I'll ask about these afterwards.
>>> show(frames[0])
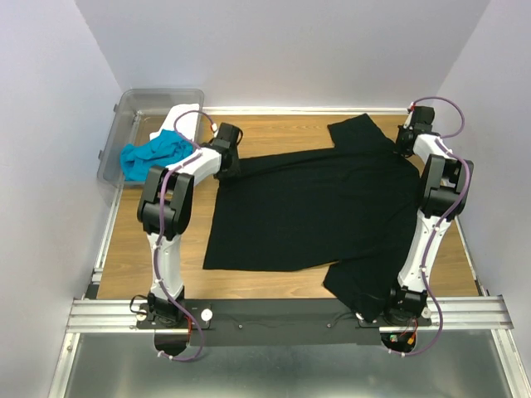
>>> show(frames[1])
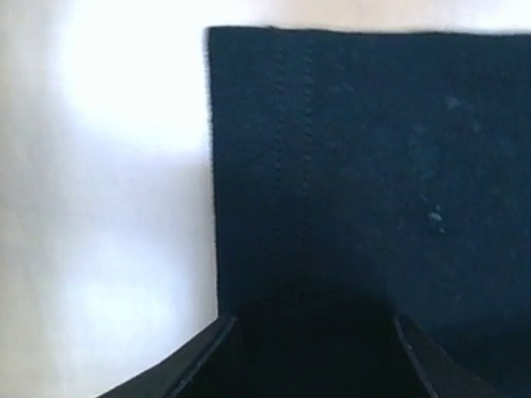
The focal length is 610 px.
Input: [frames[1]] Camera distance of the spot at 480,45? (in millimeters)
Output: Approximately 136mm
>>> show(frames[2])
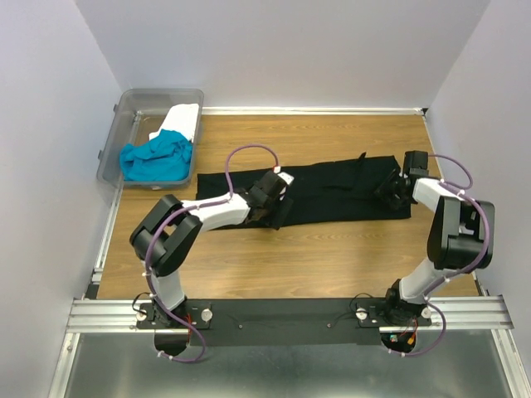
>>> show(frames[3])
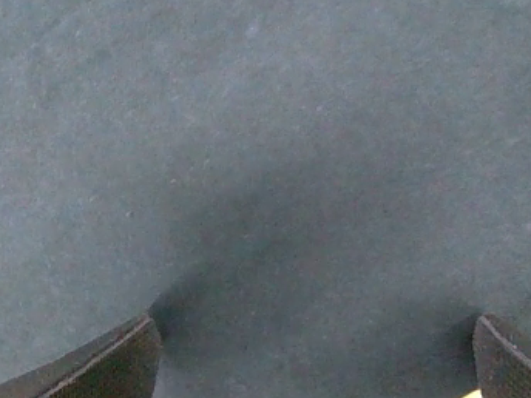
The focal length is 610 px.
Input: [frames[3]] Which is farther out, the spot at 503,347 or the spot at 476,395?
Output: The spot at 476,395
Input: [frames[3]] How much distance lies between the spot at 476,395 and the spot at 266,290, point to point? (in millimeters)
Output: Approximately 62mm
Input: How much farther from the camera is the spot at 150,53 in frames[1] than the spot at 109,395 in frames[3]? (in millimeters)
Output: 22mm
